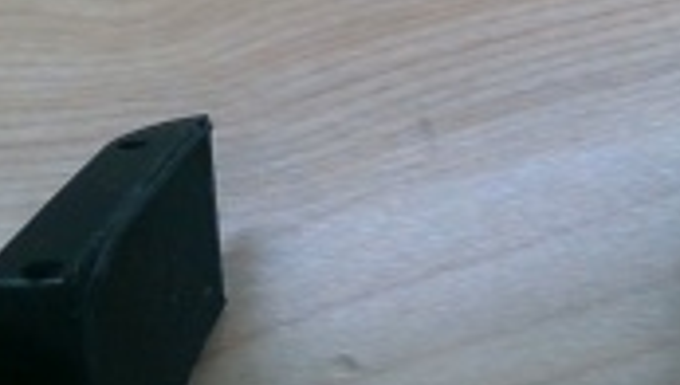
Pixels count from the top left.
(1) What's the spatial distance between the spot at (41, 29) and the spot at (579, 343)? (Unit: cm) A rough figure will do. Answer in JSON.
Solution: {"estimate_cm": 9}
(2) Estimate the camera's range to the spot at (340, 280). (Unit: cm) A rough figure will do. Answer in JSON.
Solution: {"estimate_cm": 11}
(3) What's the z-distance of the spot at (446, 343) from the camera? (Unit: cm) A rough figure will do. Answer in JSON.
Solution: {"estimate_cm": 10}
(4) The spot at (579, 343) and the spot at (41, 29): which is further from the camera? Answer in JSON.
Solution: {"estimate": "spot at (41, 29)"}
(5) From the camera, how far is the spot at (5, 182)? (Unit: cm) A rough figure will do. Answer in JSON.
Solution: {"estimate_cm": 12}
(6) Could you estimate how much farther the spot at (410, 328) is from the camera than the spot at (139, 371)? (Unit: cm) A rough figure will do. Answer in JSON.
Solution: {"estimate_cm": 3}
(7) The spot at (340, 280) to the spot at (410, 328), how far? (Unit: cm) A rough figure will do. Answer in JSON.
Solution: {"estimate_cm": 1}
